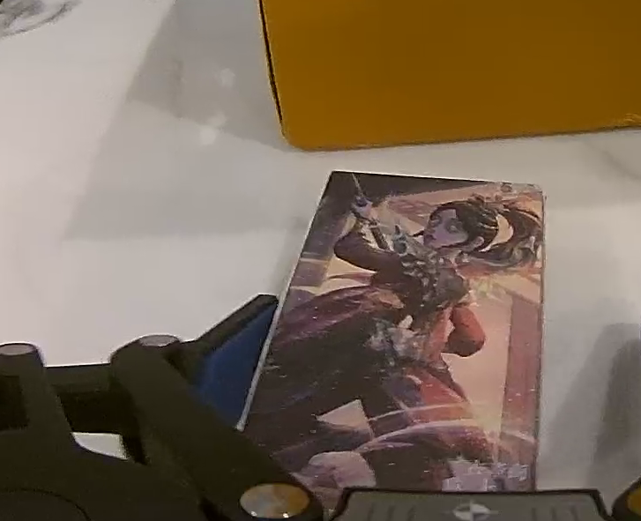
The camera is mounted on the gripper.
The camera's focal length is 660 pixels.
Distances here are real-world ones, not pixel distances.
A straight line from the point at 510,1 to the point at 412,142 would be 57 millimeters long.
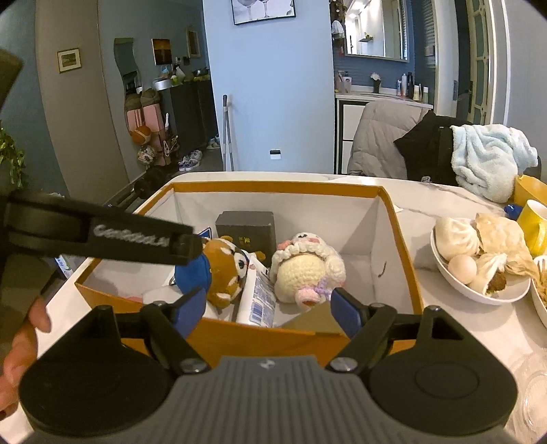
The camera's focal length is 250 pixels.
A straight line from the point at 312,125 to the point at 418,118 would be 1136 millimeters long.
